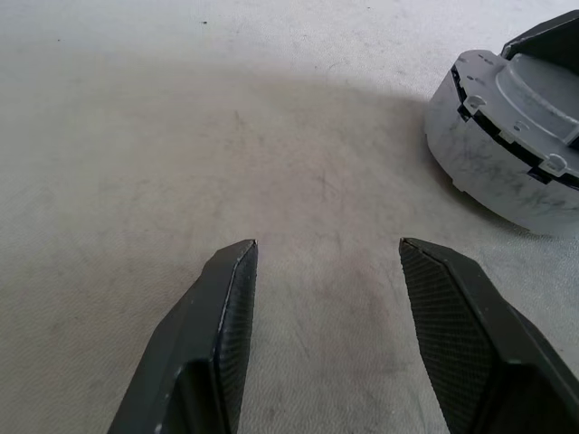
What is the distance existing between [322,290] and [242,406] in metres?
0.037

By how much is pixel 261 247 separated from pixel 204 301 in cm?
3.5

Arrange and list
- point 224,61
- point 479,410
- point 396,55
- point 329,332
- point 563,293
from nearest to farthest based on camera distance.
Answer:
1. point 479,410
2. point 329,332
3. point 563,293
4. point 224,61
5. point 396,55

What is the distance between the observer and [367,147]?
146 mm

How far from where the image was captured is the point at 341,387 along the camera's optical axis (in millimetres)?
87

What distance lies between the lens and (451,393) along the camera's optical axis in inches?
2.96

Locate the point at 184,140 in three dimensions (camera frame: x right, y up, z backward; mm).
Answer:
(-37, 28, -128)

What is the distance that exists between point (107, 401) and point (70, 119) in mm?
95

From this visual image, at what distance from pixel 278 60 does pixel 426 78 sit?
0.085m

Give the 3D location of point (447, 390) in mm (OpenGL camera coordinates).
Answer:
(35, -38, -78)

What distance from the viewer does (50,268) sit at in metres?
0.093

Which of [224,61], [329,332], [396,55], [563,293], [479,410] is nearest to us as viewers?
[479,410]

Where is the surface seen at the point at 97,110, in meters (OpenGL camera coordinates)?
(-0.068, 0.039, -0.127)

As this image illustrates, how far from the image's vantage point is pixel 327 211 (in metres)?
0.121

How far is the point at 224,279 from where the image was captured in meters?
0.083

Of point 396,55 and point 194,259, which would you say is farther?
point 396,55

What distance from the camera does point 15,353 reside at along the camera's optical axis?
0.261 ft

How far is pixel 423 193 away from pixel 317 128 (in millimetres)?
49

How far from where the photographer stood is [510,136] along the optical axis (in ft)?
0.369

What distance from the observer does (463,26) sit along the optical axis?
0.831ft

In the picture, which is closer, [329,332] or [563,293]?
[329,332]

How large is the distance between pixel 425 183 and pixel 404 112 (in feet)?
0.153

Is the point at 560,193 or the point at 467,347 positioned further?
the point at 560,193
